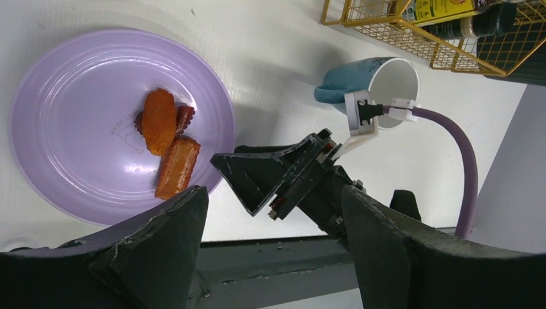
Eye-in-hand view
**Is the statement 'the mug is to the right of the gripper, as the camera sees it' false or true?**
true

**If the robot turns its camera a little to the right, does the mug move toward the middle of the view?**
yes

